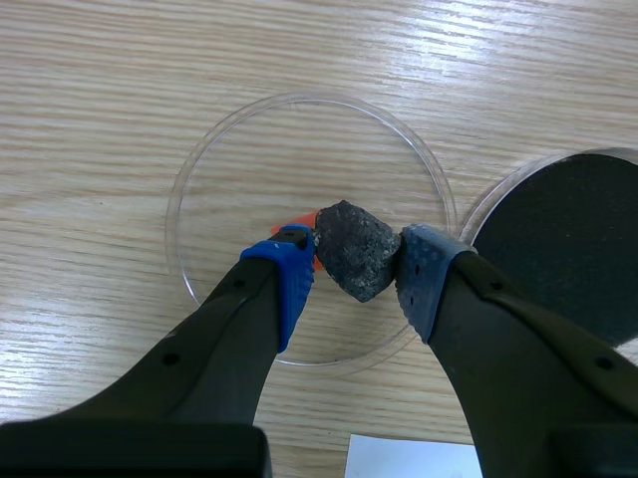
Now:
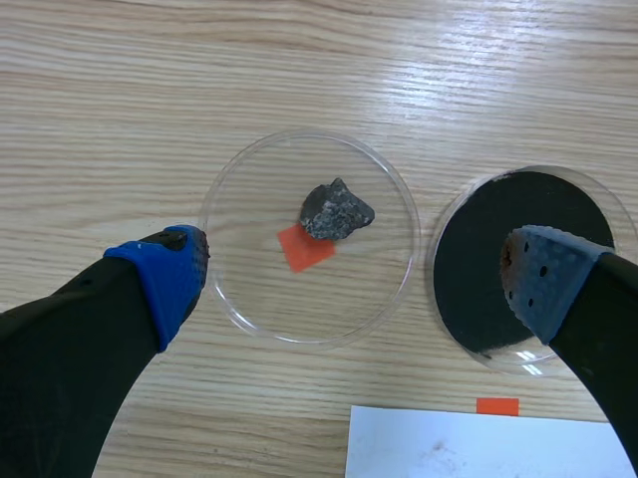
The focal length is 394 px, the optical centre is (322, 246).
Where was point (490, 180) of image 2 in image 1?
[547, 166]
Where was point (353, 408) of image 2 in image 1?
[352, 437]
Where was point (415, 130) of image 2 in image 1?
[454, 93]
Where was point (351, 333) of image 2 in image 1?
[355, 350]
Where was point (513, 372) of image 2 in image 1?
hidden
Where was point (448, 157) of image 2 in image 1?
[494, 132]
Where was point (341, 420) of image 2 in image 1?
[337, 450]
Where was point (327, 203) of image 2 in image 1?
moved
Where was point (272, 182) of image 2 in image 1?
[260, 156]
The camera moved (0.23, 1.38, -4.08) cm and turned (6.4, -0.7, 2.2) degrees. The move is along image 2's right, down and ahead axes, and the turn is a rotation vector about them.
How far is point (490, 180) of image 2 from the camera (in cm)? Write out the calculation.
Same point in image 1: (547, 166)
Lens distortion: small
Without the rotation = (547, 166) rotated by (-6.4, 0.7, -2.2) degrees = (547, 202)
Shift in x = 547 - 490 = 57 px
Pixels from centre = 547 - 322 = 225 px
Depth = (focal length * move right - pixels from centre * move ahead) / shift = (394 * 0.23 - 225 * (-4.08)) / 57 = (90.62 - (-918)) / 57 = 1008.62 / 57 = 17.7 cm
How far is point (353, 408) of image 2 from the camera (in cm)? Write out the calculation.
Same point in image 1: (352, 437)
Lens distortion: small
Without the rotation = (352, 437) rotated by (-6.4, 0.7, -2.2) degrees = (368, 493)
Shift in y = 493 - 408 = 85 px
Pixels from centre = 493 - 246 = 247 px
Depth = (focal length * move down - pixels from centre * move ahead) / shift = (394 * 1.38 - 247 * (-4.08)) / 85 = (543.72 - (-1007.76)) / 85 = 1551.48 / 85 = 18.3 cm
